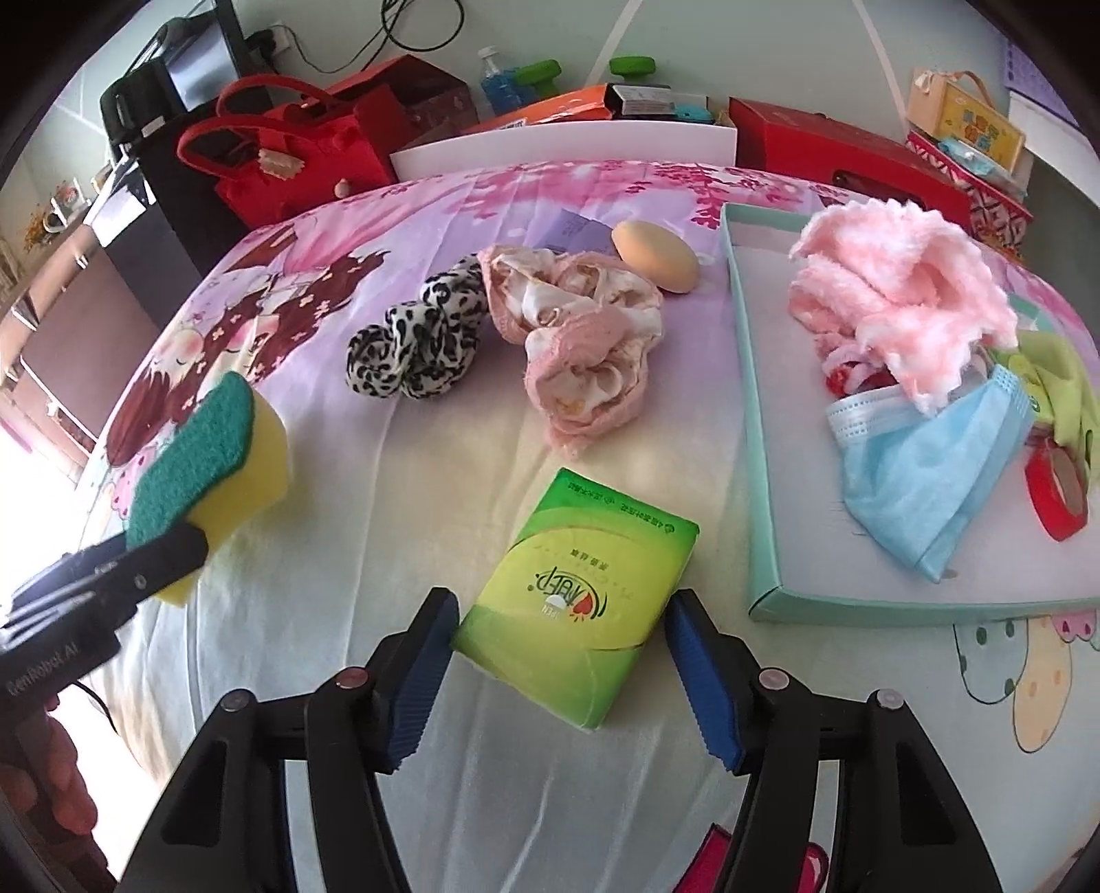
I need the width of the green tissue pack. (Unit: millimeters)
Looks like 44 mm.
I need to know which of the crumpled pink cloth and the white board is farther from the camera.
The white board, by depth.
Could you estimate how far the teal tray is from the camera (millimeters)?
119 mm from the camera.
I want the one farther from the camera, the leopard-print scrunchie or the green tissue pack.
Farther: the leopard-print scrunchie
